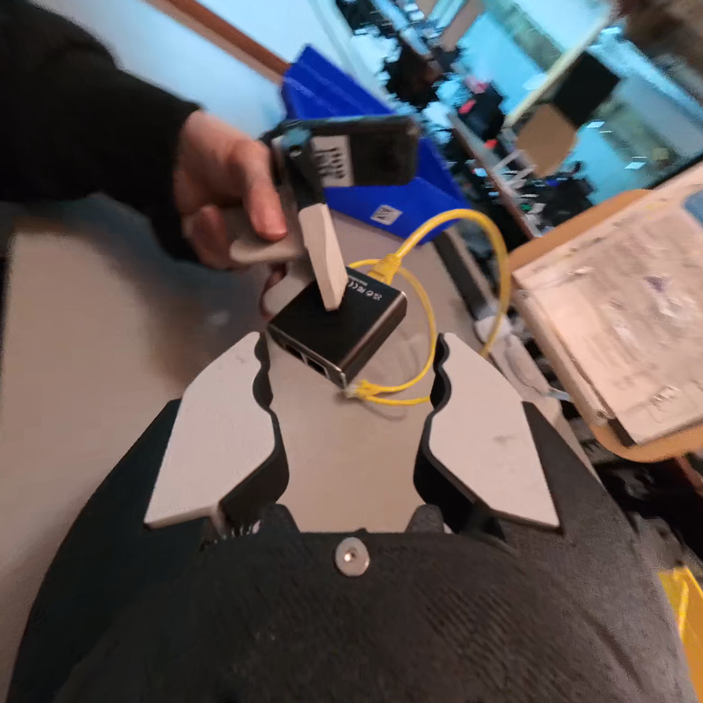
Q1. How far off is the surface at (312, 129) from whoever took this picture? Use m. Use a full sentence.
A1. The surface at (312, 129) appears at a camera distance of 0.218 meters.

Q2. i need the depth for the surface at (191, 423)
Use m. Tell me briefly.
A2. The surface at (191, 423) sits 0.080 meters from the camera.

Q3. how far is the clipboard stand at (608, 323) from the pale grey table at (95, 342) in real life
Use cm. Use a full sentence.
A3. A string stretched from the pale grey table at (95, 342) to the clipboard stand at (608, 323) would measure 57.3 centimeters.

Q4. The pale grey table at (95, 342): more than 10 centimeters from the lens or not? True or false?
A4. true

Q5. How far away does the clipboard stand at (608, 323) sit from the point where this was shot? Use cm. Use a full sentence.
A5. Relative to the camera, the clipboard stand at (608, 323) sits at a depth of 41.6 centimeters.

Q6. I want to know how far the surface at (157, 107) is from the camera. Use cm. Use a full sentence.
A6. The distance from the camera to the surface at (157, 107) is 17.6 centimeters.

